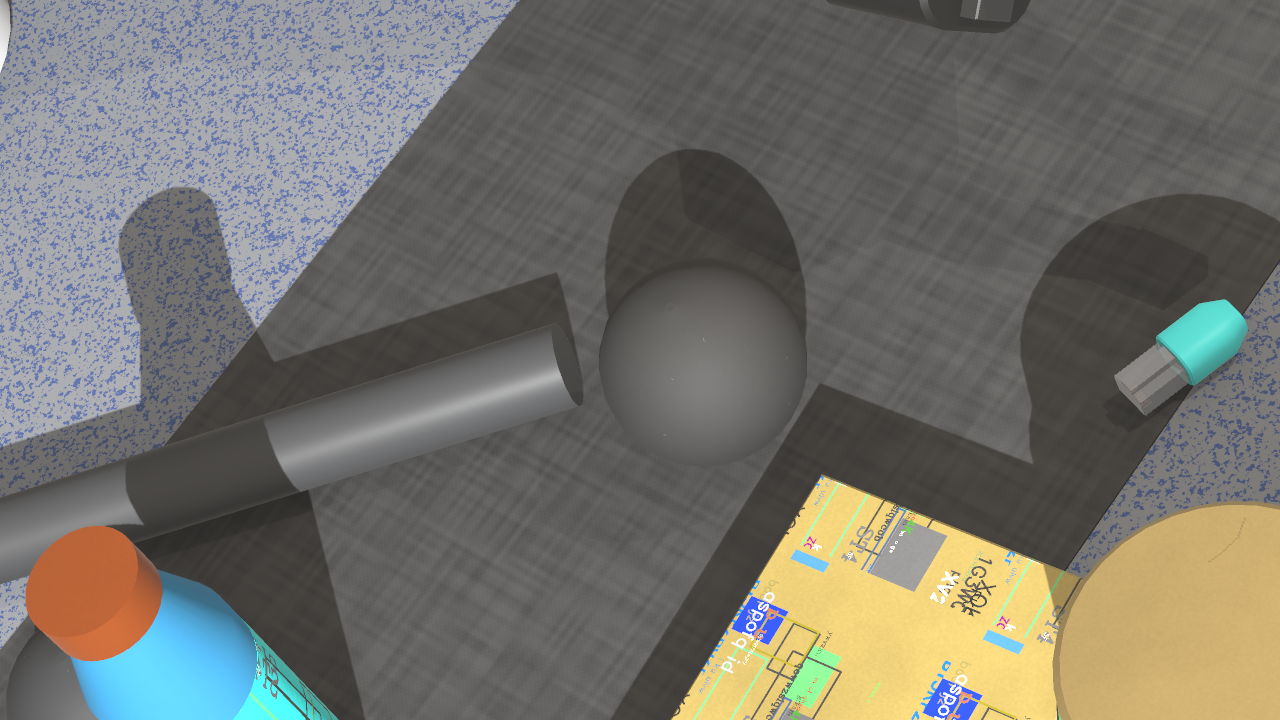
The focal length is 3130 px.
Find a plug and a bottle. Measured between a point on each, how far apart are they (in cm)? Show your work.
Plug: pixel (1183, 354), depth: about 81.9 cm
Bottle: pixel (156, 638), depth: about 75.5 cm
Offset in the image plane: about 26.8 cm
Depth offset = 81.9 - 75.5 = 6.4 cm
Straight-line distance = sqrt(offset in the image plane^2 + depth offset^2) = sqrt(26.8^2 + 6.4^2) = 27.6 cm
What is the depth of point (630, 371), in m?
0.830
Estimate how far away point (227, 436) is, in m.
0.897
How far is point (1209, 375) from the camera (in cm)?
83.0
